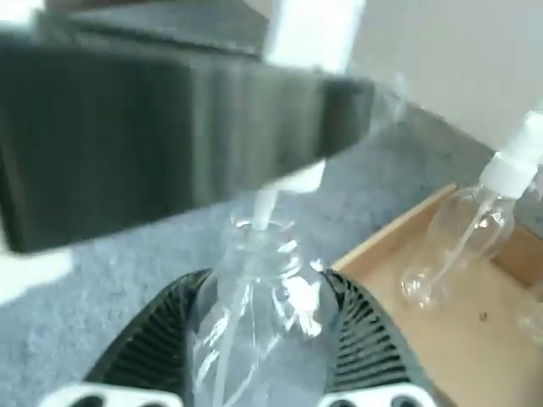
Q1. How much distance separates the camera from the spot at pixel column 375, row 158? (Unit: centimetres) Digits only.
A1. 39.3

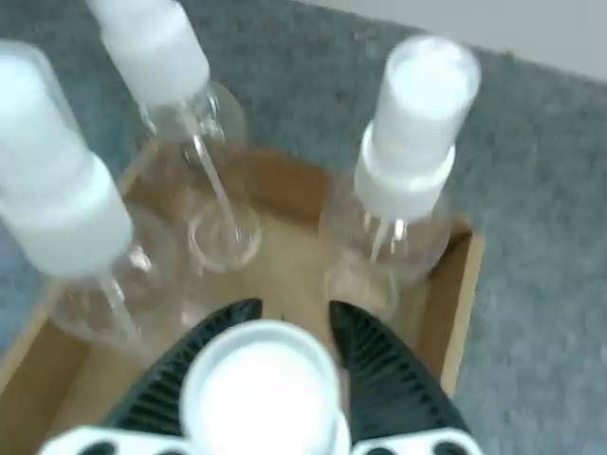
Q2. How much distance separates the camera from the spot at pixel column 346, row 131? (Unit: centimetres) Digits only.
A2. 24.5

